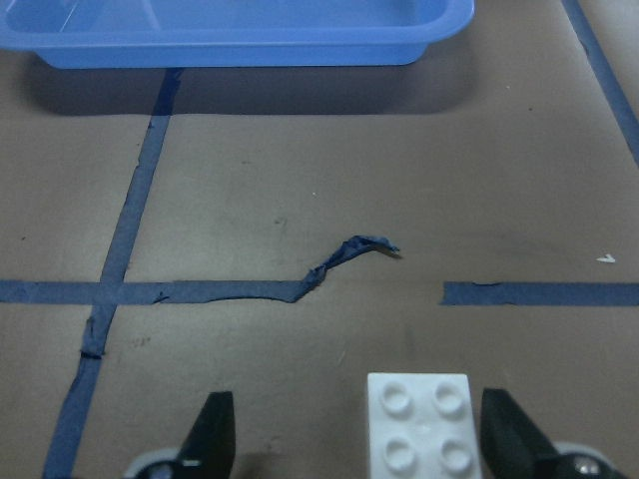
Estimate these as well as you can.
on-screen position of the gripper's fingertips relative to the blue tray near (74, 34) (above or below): below
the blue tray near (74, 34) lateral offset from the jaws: left 13.6 centimeters
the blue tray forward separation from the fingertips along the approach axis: 8.8 centimeters
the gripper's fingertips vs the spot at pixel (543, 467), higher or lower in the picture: higher
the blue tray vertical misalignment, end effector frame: up 15.2 centimeters
